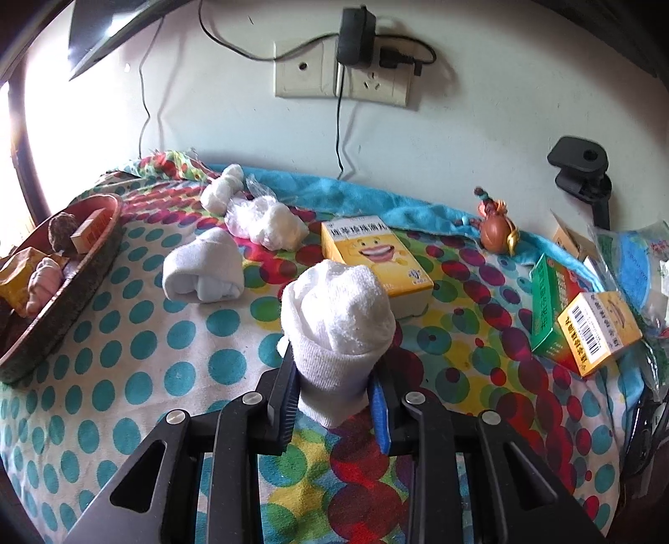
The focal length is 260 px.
How wide is the white cloth located at (x=338, y=322) where the fingers would close on it?
38 millimetres
So how far away from us is the white cloth located at (x=338, y=322) in this picture?
84 millimetres
What's the distance to the yellow medicine box located at (x=351, y=240) from the camera position?
186 millimetres
